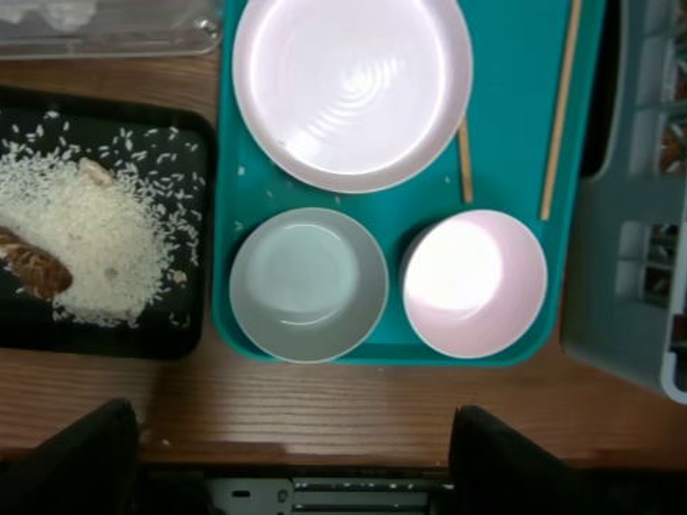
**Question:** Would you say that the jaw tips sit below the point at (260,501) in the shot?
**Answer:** No.

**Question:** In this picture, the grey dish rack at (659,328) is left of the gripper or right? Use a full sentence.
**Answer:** The grey dish rack at (659,328) is positioned to the gripper's right.

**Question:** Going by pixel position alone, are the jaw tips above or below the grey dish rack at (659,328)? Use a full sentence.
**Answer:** In the camera image, the jaw tips are below the grey dish rack at (659,328).

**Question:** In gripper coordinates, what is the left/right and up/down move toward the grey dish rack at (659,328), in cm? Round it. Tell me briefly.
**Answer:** It's 26 cm right and 12 cm down.

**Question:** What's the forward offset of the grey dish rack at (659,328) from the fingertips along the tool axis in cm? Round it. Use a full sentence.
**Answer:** The axial distance from the jaws to the grey dish rack at (659,328) is 21 cm.

